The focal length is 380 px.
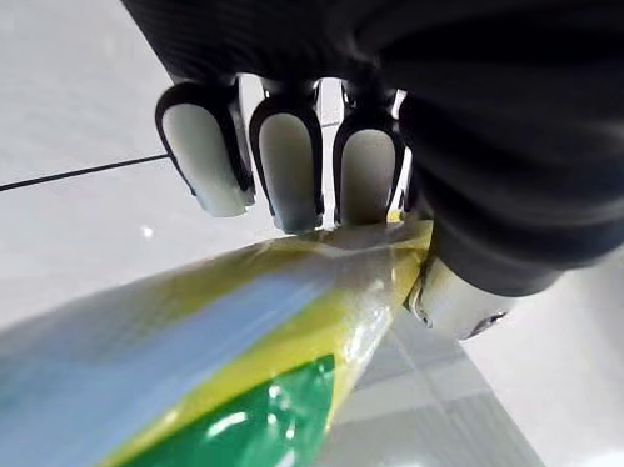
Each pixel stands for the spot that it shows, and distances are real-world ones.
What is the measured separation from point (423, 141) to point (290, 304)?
42 mm

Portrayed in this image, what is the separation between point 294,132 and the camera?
0.328 ft

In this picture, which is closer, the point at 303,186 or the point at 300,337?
the point at 300,337

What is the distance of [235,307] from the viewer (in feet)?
0.248

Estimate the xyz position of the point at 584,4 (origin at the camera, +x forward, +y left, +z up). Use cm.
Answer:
(3.9, -3.0, 2.6)

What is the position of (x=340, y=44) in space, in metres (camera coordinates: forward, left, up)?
(0.071, -0.006, 0.036)

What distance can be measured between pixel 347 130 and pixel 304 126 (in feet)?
0.037

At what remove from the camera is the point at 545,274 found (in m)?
0.075

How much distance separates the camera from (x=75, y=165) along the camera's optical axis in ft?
1.558

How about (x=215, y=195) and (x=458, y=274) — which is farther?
(x=215, y=195)

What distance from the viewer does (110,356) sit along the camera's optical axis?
0.209 ft

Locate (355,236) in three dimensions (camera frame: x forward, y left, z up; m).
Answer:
(0.102, -0.012, -0.001)

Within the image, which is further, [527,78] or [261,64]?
[261,64]

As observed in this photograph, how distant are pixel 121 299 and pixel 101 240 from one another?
442 millimetres

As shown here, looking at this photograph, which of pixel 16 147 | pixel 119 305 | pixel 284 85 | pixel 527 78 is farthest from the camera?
pixel 16 147

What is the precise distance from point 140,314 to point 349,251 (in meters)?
0.048

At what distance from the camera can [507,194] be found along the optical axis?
0.059 meters

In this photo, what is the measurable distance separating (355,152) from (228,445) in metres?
0.072

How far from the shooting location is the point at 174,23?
0.073 m

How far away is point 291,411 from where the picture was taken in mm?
73

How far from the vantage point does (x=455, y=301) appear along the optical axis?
9.7 cm

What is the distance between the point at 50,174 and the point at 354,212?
1.533 ft

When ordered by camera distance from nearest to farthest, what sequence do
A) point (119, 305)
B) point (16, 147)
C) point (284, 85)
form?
point (119, 305), point (284, 85), point (16, 147)
